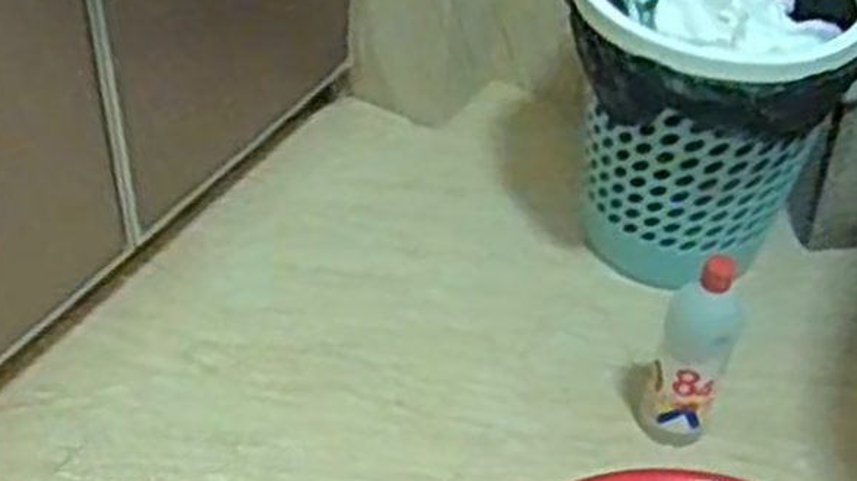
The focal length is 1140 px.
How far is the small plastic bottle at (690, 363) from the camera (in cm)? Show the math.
Endpoints: (725, 255), (662, 443)
Actual span ≈ 17.2 cm
Span in the image = √((725 - 662)² + (443 - 255)²) = 198 px
Distance = focal length · actual span / span in the image = 1140 · 17.2 / 198 = 99.0 cm
